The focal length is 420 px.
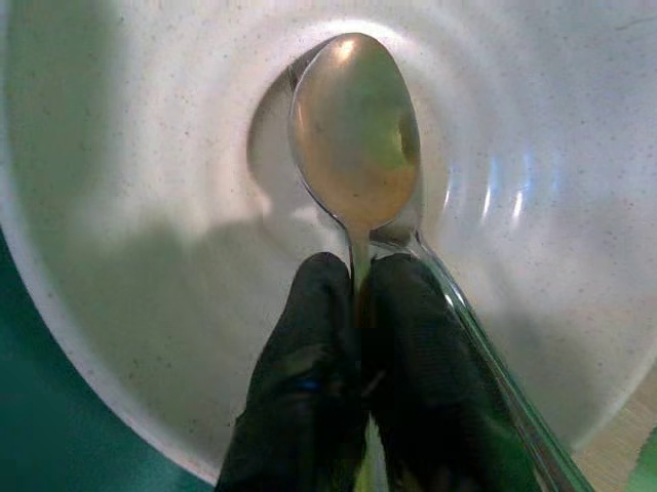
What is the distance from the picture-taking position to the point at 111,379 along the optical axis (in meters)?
0.072

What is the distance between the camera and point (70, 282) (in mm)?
75

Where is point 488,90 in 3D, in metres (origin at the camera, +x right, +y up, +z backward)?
(0.051, 0.048, -0.132)

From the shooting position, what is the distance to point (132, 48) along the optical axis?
93 millimetres

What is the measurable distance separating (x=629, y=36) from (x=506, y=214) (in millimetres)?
58

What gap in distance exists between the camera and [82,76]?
0.275 ft

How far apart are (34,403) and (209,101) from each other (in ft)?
0.292

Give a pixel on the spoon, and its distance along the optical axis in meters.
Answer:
[355,133], 0.121 meters

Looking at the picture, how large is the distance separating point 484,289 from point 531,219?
2.8 cm

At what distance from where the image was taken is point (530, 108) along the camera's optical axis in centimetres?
13.2

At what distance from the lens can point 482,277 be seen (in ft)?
0.450

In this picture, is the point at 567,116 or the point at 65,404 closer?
the point at 65,404

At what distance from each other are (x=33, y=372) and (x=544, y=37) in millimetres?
169

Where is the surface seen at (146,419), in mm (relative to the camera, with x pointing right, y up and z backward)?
(-32, -31, -72)

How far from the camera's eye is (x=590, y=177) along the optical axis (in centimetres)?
13.0

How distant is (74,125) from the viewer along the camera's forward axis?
0.083 m

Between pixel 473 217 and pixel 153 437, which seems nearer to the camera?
pixel 153 437
